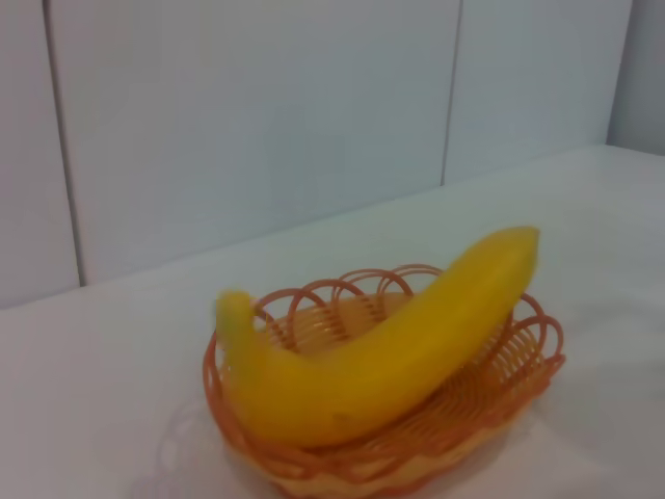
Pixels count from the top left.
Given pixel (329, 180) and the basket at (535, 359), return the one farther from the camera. Pixel (329, 180), I'd say.
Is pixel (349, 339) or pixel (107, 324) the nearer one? Pixel (349, 339) is closer.
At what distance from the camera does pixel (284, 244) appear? I'd say 510 millimetres.
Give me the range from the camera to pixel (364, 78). Depth: 542 millimetres.
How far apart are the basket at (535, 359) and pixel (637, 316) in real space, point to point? Somewhere around 145 millimetres.
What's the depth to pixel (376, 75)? 550 millimetres or so.
